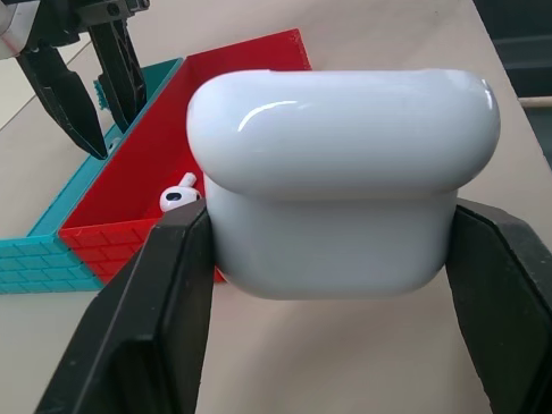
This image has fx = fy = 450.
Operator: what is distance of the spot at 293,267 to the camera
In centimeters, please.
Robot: 8.8 cm.
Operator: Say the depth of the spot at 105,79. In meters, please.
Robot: 0.230 m.
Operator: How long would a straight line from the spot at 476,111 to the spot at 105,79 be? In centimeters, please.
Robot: 20.7 cm.
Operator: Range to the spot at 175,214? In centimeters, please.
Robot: 8.9 cm.
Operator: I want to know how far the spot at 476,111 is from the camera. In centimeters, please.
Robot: 6.9 cm.
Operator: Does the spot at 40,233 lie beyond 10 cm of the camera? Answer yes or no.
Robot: Yes.
